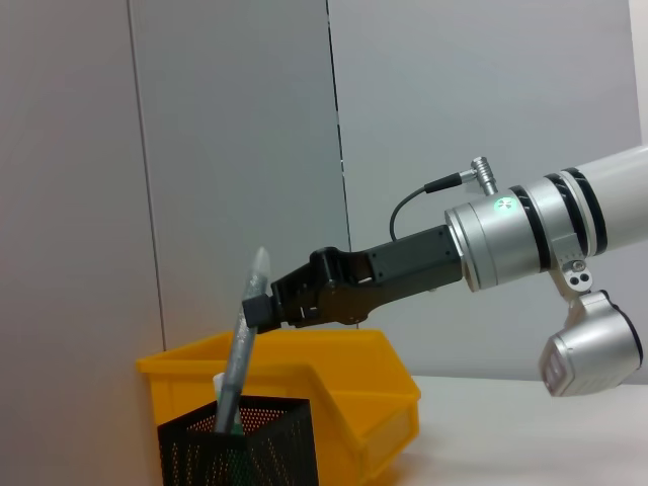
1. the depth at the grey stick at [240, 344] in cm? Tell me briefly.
It's roughly 42.2 cm from the lens.
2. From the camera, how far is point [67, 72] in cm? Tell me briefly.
It's 51.9 cm away.
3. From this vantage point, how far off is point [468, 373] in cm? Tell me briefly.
87.0 cm from the camera.
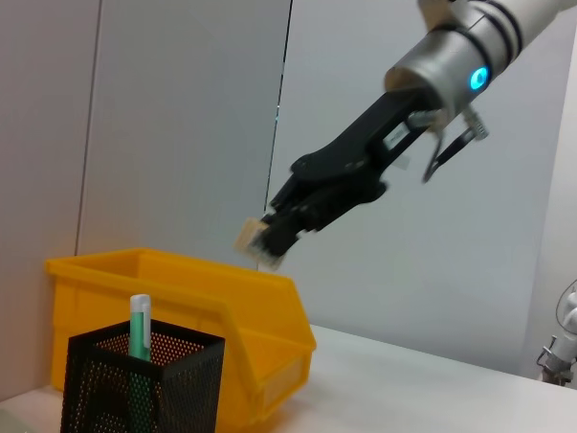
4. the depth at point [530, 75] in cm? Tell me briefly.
It's roughly 78.8 cm from the lens.
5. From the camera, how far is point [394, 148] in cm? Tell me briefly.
It's 44.5 cm away.
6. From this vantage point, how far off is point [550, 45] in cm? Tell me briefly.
78.0 cm from the camera.
